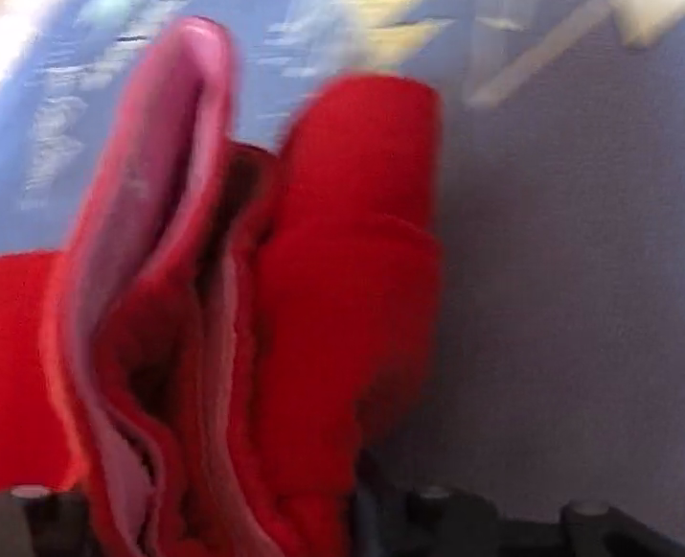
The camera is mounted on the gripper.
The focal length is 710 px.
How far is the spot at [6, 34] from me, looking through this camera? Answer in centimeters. 83.8 centimeters
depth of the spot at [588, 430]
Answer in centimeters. 19.2 centimeters
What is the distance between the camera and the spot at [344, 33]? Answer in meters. 0.375 meters
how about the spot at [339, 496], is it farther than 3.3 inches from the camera Yes
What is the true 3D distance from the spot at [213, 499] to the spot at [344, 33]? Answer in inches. 12.2 inches
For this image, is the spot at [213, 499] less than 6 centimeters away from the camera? No
